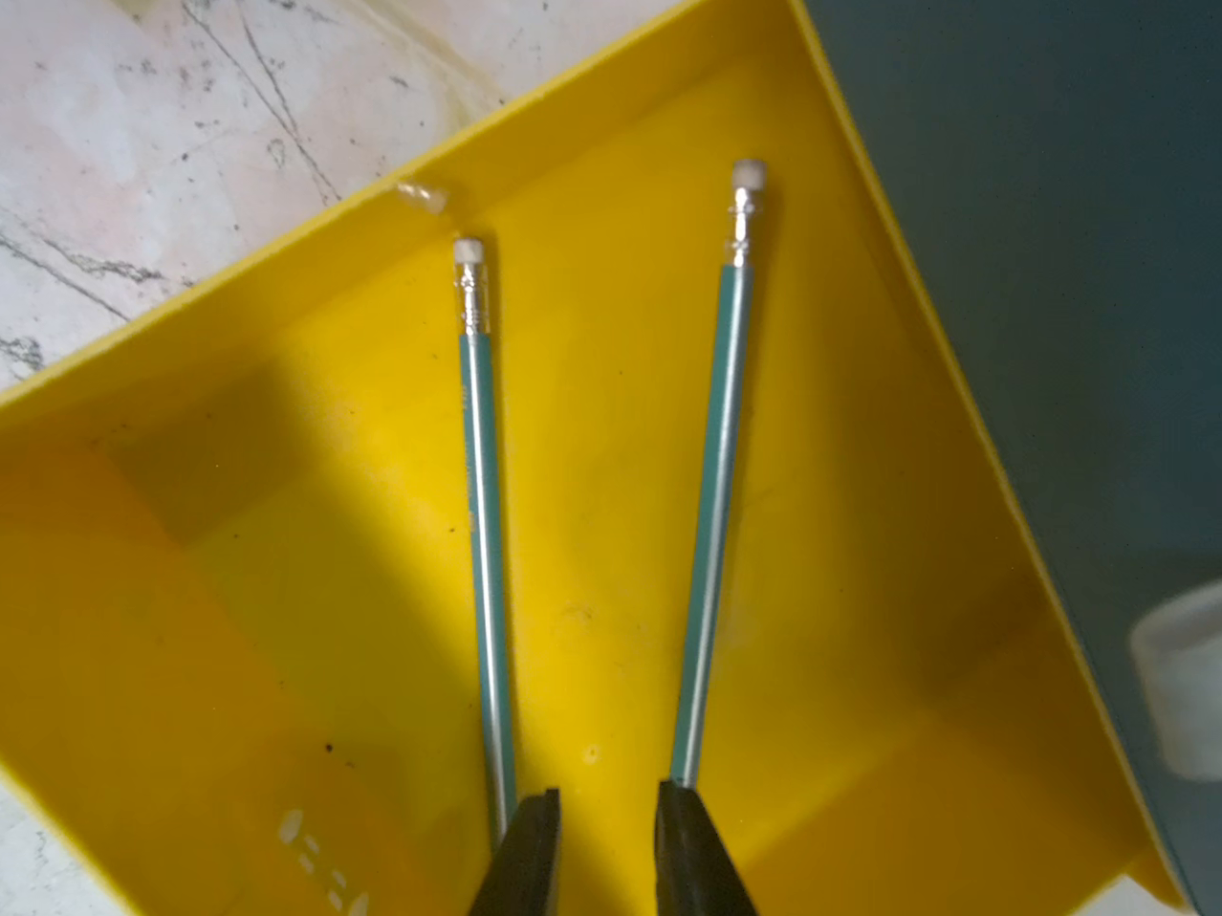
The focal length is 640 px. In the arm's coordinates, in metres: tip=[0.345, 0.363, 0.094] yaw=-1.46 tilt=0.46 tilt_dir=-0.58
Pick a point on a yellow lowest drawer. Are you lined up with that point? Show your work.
Yellow lowest drawer: at (154, 567)
Where the gripper would land: (520, 644)
Error right in the image: about -0.077 m
Error up in the image: about 0.026 m
Image right, in the arm's axes = (cos(yaw), sin(yaw)) = (cos(-1.46), sin(-1.46)) = (0.111, -0.994)
Image up, in the arm's axes = (-sin(yaw), cos(yaw)) = (0.994, 0.111)
Move = error right * image right + error up * image up = -0.077 * (0.111, -0.994) + 0.026 * (0.994, 0.111) = (0.017, 0.079) m
Goal = tip + move = (0.345, 0.363) + (0.017, 0.079) = (0.362, 0.442) m
Length of the move = sqrt(0.017^2 + 0.079^2) = 0.081 m
Lined up (within 0.02 m)? 0.081 >= 0.02, so no
